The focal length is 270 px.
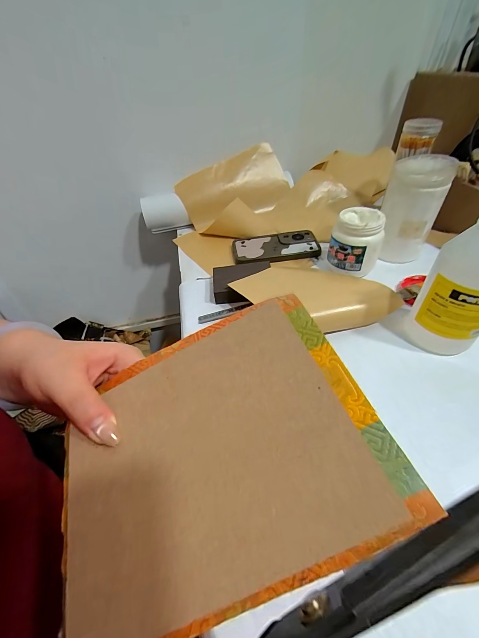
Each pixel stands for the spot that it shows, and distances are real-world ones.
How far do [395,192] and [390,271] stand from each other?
0.13 m

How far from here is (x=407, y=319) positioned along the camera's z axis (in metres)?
0.38

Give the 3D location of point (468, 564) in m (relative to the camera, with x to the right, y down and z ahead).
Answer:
(0.081, 0.087, 0.097)

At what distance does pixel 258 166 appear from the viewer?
61.0 centimetres

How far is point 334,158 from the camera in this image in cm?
61.4

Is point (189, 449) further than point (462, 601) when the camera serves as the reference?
No

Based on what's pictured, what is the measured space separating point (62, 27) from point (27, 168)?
1.245 feet

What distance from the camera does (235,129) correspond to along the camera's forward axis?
0.51 metres

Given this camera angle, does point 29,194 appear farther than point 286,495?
Yes

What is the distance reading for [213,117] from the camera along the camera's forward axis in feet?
1.46

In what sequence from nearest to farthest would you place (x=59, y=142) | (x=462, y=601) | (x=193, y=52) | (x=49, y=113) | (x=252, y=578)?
(x=252, y=578), (x=462, y=601), (x=193, y=52), (x=49, y=113), (x=59, y=142)

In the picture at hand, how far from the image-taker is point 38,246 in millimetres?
692

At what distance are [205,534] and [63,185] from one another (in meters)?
0.65

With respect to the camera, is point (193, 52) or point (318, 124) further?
point (318, 124)

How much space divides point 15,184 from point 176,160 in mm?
323

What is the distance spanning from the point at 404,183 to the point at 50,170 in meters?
0.61

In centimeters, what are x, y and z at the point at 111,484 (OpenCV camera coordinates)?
(-7.3, 9.4, 15.6)

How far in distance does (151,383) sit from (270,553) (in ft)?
0.36

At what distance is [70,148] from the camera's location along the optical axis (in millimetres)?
454

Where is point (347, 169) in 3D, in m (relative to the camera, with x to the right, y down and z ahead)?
(0.243, -0.334, 0.612)

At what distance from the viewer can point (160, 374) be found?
0.18m

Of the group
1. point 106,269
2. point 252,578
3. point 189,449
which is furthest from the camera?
point 106,269

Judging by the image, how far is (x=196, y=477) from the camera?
0.459 feet
